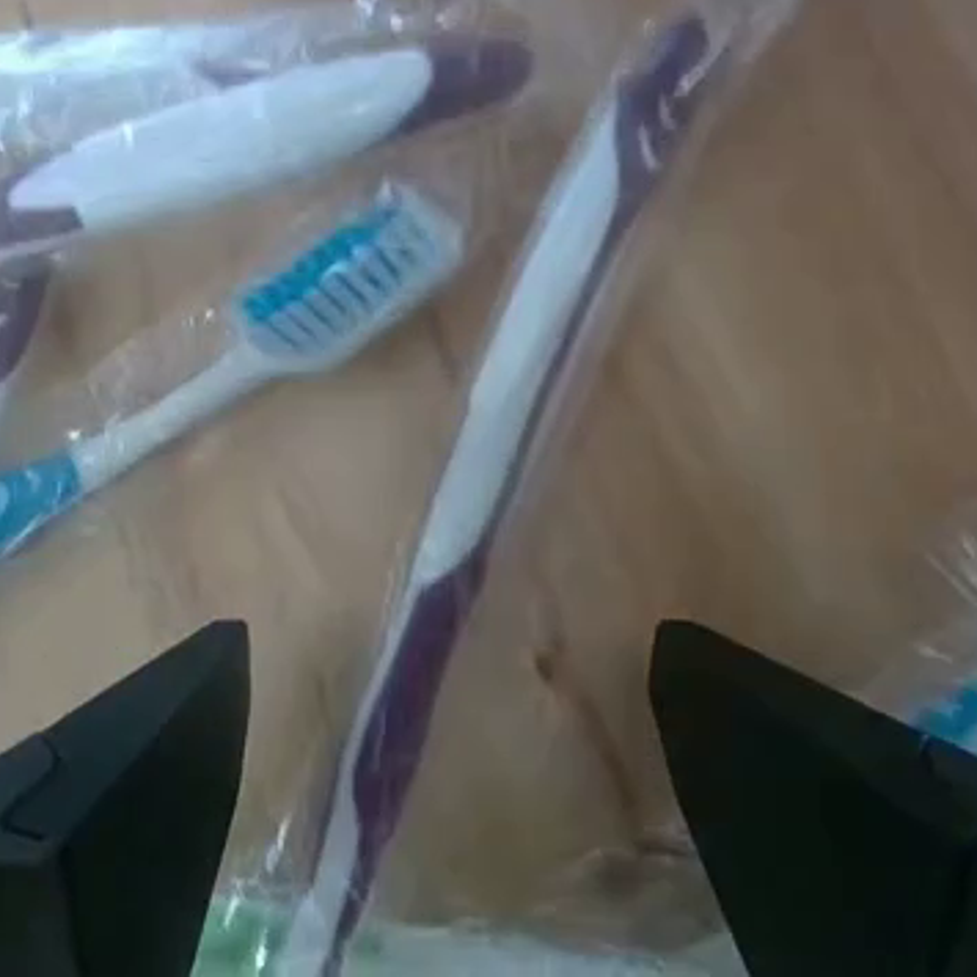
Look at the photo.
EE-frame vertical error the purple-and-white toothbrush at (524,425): up: 2.5 centimetres
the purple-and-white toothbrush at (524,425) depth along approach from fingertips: 1.2 centimetres
